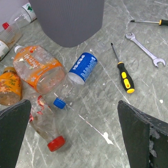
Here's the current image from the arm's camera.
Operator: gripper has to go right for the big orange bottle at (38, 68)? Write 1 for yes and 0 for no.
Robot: 0
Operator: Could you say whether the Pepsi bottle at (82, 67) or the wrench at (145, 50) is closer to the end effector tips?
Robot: Pepsi bottle
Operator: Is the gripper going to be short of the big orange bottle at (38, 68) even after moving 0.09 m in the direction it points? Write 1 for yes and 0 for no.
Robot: 1
